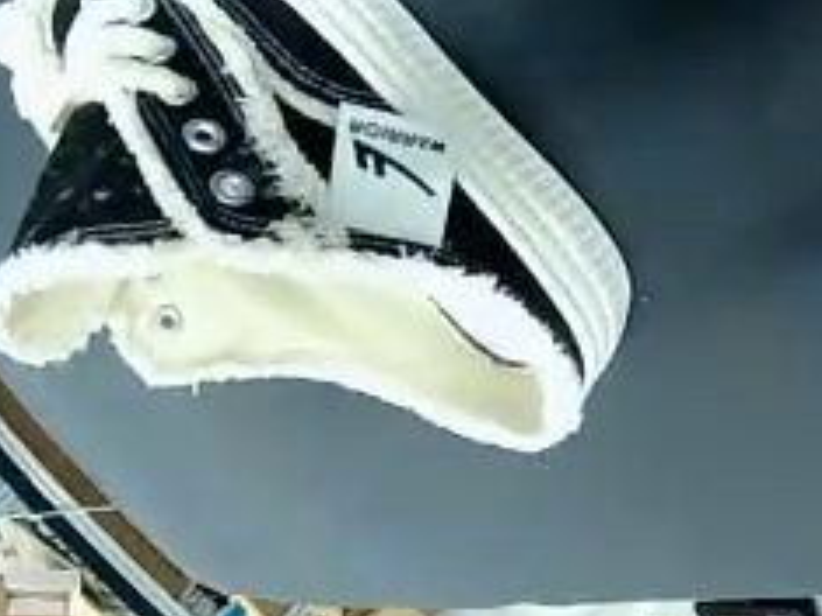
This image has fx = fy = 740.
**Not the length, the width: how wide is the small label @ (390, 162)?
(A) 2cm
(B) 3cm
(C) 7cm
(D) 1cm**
(B)

